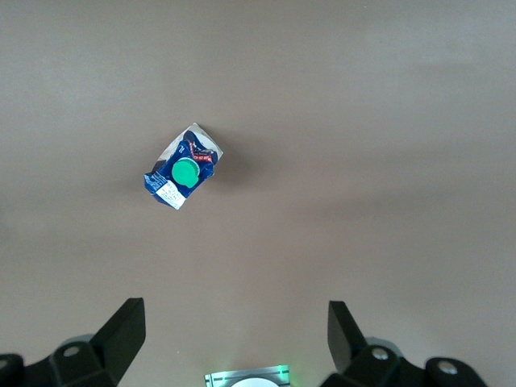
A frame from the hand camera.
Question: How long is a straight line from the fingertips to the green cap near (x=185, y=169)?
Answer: 25.5 cm

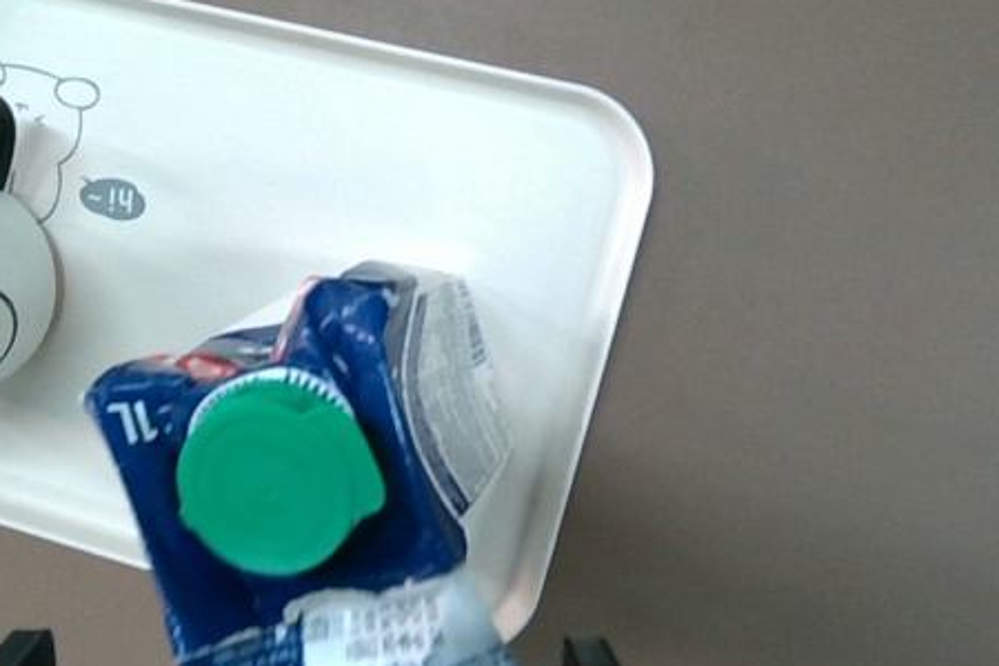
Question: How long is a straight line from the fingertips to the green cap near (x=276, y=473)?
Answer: 4.6 cm

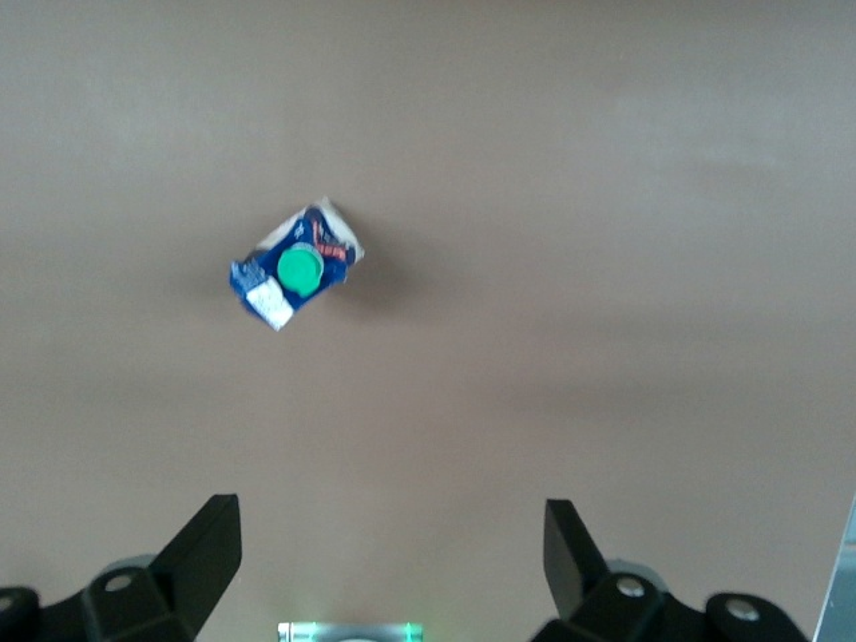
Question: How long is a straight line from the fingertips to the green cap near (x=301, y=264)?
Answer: 26.3 cm

